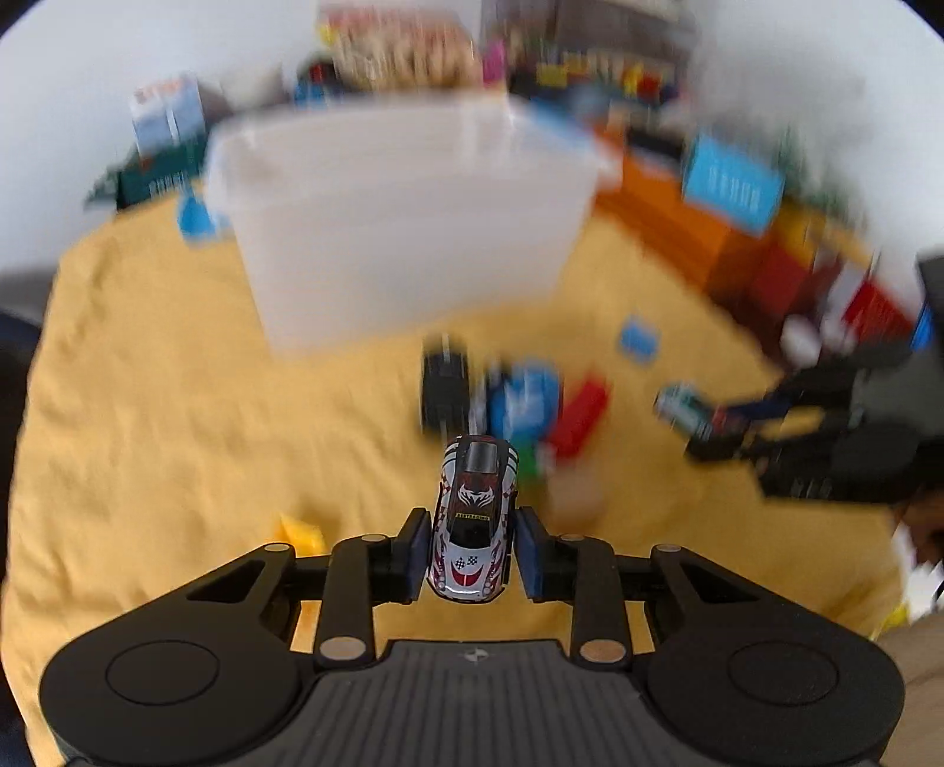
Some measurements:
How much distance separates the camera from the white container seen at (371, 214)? The white container seen at (371, 214) appears at a camera distance of 222 millimetres.
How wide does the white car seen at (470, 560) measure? The physical width of the white car seen at (470, 560) comes out to 24 millimetres.
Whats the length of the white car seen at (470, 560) The longest measurement of the white car seen at (470, 560) is around 55 millimetres.
